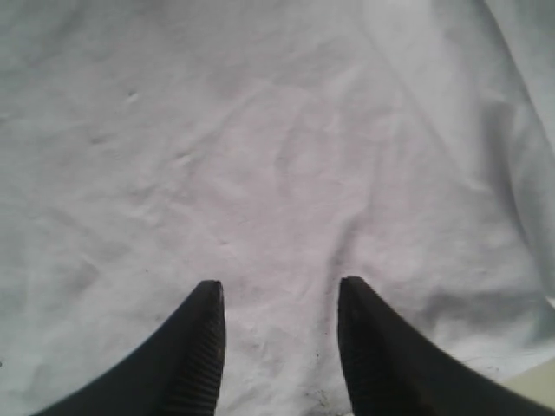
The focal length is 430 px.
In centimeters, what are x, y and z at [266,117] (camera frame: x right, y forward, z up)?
(-0.4, 18.9, 3.3)

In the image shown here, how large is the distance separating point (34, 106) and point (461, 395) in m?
0.19

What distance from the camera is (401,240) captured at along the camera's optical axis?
0.20 metres

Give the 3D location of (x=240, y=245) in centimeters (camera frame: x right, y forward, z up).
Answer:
(-1.7, 19.8, -2.5)

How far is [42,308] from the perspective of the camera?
0.20 m

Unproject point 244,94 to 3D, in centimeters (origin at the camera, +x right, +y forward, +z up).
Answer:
(-1.4, 18.7, 4.3)

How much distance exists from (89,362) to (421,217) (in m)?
0.17

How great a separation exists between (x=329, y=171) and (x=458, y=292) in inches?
3.34

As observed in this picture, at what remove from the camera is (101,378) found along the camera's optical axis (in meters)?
0.07

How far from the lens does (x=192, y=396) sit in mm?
82

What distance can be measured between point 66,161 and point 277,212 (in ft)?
0.32

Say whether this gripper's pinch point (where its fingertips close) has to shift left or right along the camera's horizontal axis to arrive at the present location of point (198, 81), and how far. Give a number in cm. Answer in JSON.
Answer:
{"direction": "left", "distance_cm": 3.5}

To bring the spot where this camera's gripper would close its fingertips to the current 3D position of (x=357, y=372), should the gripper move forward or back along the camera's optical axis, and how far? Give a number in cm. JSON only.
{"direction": "back", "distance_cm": 2.1}

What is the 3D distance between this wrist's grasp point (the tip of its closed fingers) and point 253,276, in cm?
8.2

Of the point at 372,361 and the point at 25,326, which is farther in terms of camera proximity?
the point at 25,326

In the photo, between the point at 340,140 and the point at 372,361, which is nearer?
the point at 372,361

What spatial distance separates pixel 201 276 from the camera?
20.0 centimetres

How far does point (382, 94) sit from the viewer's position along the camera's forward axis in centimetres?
18.9

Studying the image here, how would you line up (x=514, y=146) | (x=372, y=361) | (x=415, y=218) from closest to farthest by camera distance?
1. (x=372, y=361)
2. (x=514, y=146)
3. (x=415, y=218)

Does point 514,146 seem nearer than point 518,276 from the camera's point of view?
Yes

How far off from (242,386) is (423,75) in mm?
167

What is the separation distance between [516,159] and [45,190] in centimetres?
19.7

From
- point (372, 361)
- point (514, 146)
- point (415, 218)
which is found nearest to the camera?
point (372, 361)

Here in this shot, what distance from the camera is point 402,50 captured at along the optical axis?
7.19 inches

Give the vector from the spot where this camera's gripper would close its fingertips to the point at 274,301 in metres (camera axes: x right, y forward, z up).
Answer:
(-0.002, 0.083, -0.018)

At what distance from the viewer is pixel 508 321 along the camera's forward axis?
206mm

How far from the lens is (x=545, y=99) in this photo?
18.8 cm
